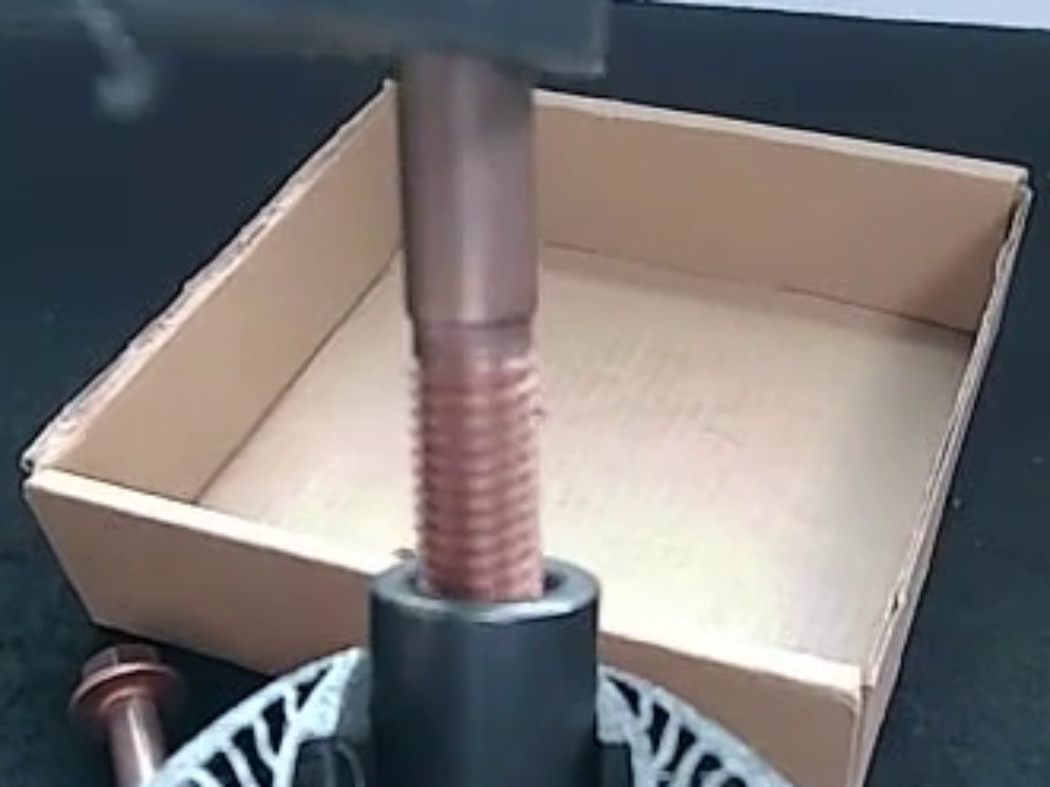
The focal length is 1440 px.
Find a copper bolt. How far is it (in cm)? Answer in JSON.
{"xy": [122, 699], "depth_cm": 26.6}
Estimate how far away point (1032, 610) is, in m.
0.283
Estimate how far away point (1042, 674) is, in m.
0.272
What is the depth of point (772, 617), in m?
0.281
